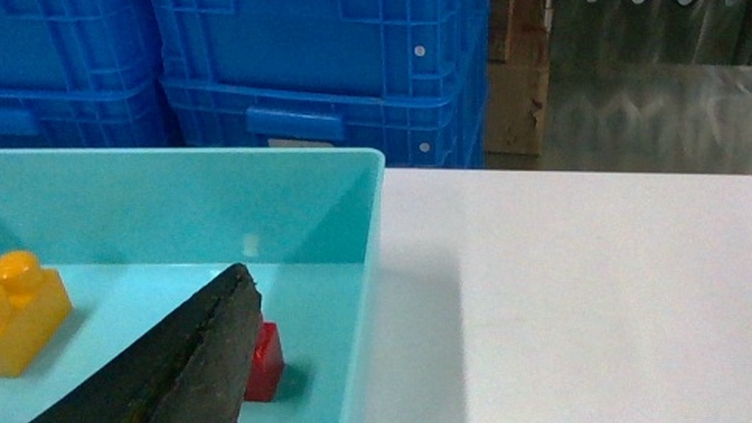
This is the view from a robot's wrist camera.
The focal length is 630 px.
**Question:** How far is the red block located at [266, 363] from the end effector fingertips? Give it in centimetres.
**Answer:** Approximately 29.6 cm.

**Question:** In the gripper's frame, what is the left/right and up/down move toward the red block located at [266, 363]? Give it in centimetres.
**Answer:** Left by 11.7 cm / down by 20.5 cm.

